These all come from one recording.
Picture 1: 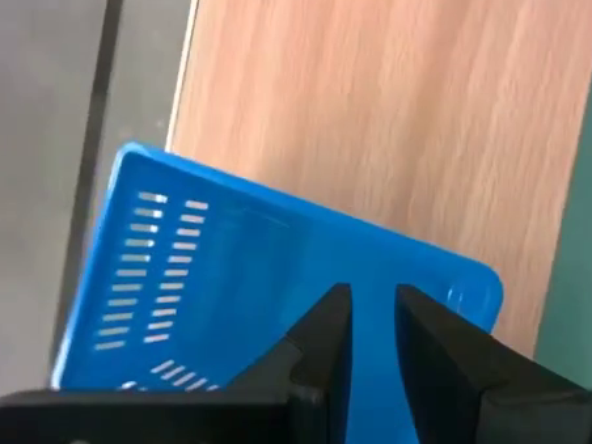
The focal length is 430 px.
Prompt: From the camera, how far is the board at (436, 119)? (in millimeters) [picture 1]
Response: 169 mm

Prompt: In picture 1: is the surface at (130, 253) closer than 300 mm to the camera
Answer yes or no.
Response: yes

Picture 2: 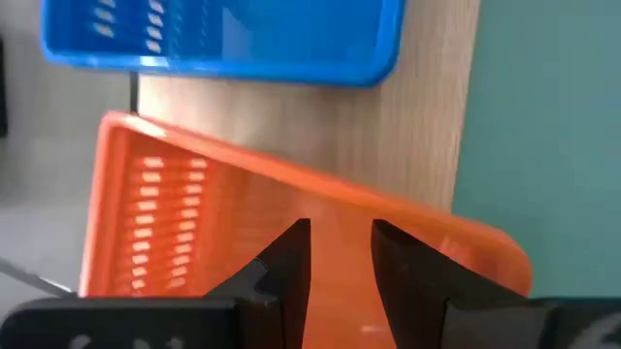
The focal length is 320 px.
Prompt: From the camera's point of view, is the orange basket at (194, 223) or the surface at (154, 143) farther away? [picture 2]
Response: the orange basket at (194, 223)

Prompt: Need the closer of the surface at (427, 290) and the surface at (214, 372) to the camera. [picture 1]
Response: the surface at (427, 290)

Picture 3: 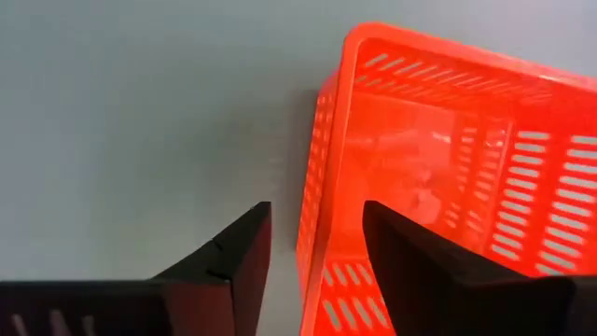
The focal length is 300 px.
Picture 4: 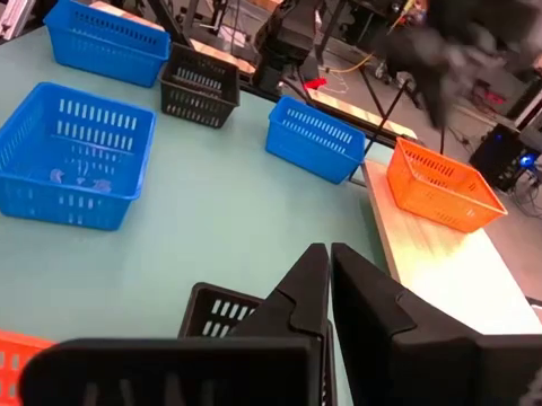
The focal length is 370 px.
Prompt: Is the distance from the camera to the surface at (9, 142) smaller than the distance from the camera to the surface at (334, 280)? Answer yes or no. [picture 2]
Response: no

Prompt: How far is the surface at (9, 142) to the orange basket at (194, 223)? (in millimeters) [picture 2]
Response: 334 mm

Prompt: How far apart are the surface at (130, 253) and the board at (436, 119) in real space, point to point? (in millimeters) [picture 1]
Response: 136 mm

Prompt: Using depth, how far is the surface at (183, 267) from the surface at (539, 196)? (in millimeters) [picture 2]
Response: 190 mm

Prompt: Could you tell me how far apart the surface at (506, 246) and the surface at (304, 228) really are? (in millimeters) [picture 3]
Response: 119 mm

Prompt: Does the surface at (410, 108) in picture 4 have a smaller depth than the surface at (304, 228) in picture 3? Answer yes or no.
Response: no

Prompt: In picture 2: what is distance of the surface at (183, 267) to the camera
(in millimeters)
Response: 175 mm

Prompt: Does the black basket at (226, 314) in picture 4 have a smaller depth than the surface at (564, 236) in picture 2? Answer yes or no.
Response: no

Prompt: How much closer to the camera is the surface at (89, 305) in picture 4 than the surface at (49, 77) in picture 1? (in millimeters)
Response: 899 mm

